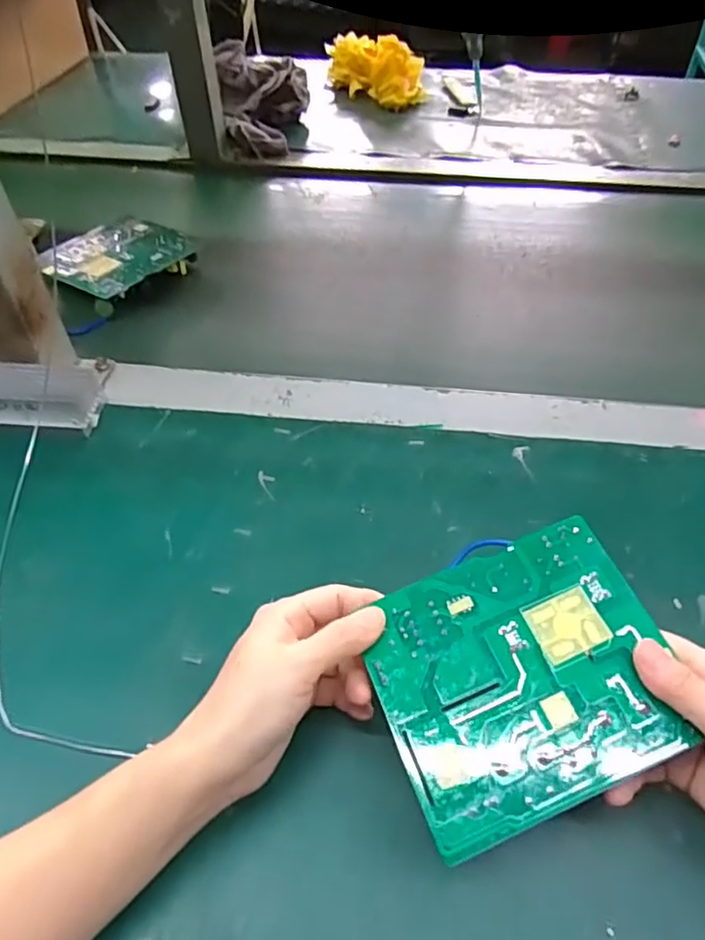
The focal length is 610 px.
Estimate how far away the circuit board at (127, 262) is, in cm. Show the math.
Edges: (39, 261), (195, 250)
Physical span ≈ 15.4 cm
Span in the image = √((195 − 39)² + (261 − 250)²) = 156 px
Distance = focal length × physical span / span in the image = 610 × 15.4 / 156 = 60.2 cm
